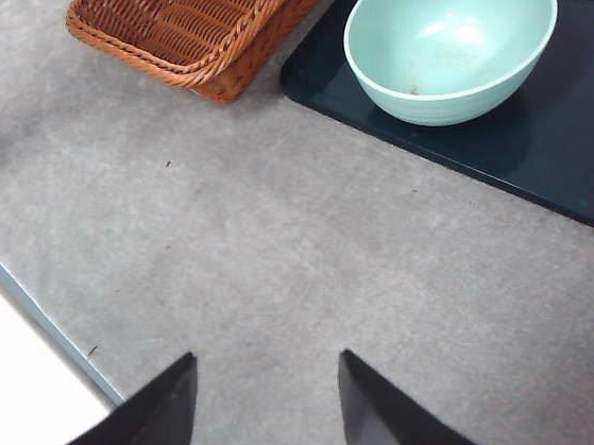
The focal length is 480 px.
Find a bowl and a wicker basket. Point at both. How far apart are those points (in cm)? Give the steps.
Bowl: at (438, 62), depth ≈ 34.4 cm
Wicker basket: at (206, 63), depth ≈ 33.8 cm
Gap across the image ≈ 16.5 cm
Depth gap = 34.4 - 33.8 = 0.6 cm
Straight-line distance = √(gap across the image² + depth gap²) = √(16.5² + 0.6²) = 16.5 cm
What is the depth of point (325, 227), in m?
0.326
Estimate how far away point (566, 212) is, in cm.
27.7
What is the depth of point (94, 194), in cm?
40.9
